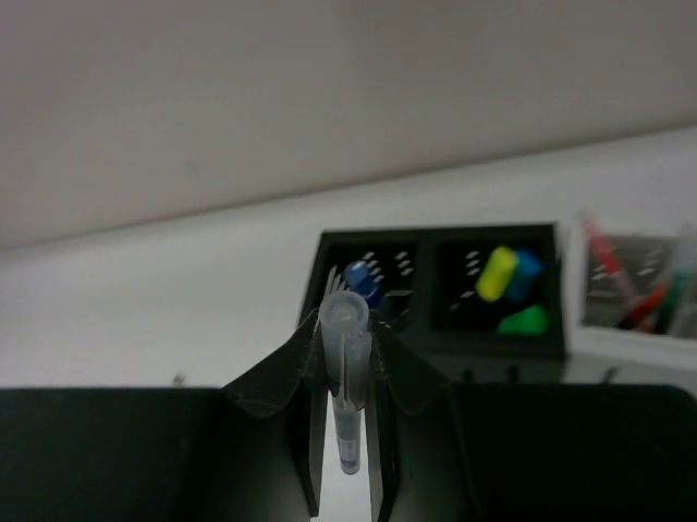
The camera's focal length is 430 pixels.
In the real scene, the point at [162, 191] and the point at [521, 375] are separated by 21.3 inches, point to point.
The point at [393, 197] is at a depth of 21.0 inches.
Seen from the camera, the point at [162, 191] lies at a depth of 24.8 inches.
The point at [621, 161] sits 18.2 inches from the camera.
The depth of the point at [425, 132] is 20.2 inches.
In this photo, of the point at [521, 375] and the point at [291, 81], the more distant one is the point at [291, 81].
